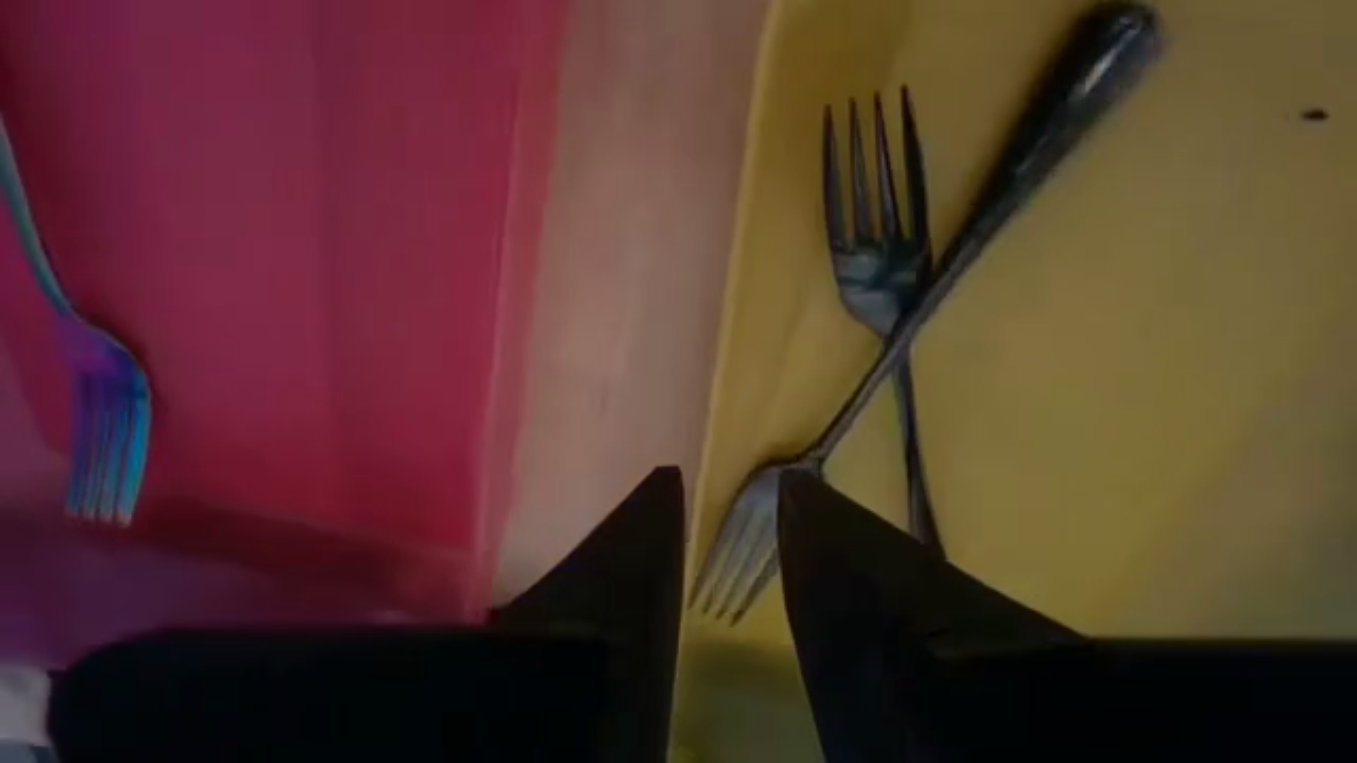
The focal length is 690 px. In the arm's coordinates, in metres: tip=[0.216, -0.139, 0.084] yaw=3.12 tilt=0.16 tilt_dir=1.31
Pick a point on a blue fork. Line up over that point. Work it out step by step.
Blue fork: at (111, 382)
Spot straight below the gripper: (732, 284)
Gap right in the image ≈ -0.201 m
Gap up in the image ≈ -0.034 m
Image right, in the arm's axes = (cos(yaw), sin(yaw)) = (cos(3.12), sin(3.12)) = (-1.000, 0.022)
Image up, in the arm's axes = (-sin(yaw), cos(yaw)) = (-0.022, -1.000)
Move = gap right · image right + gap up · image up = -0.201 · (-1.000, 0.022) + (-0.034) · (-0.022, -1.000) = (0.202, 0.030) m
Target = tip + move = (0.216, -0.139) + (0.202, 0.030) = (0.418, -0.109) m
Distance to move = √(0.202² + 0.030²) = 0.204 m
Already lined up (within 0.02 m)? 0.204 ≥ 0.02, so no
